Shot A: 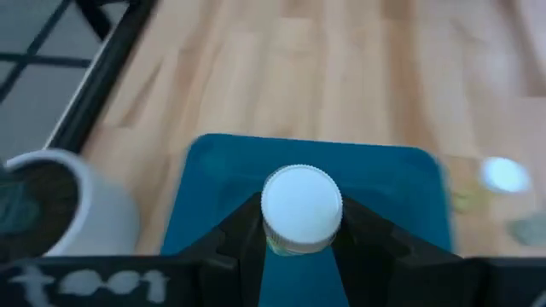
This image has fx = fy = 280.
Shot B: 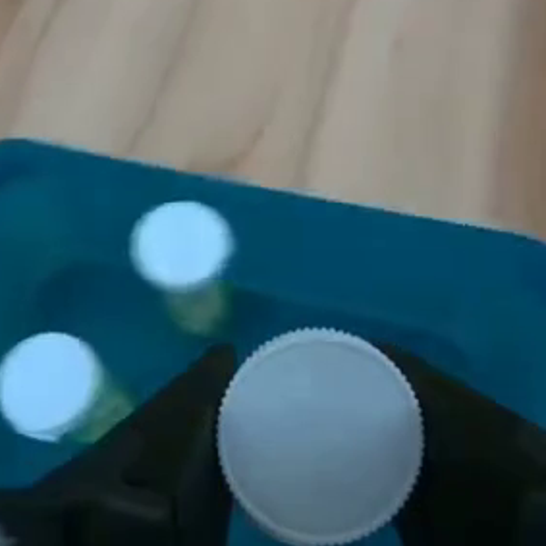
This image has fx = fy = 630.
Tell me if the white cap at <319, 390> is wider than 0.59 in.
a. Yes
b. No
a.
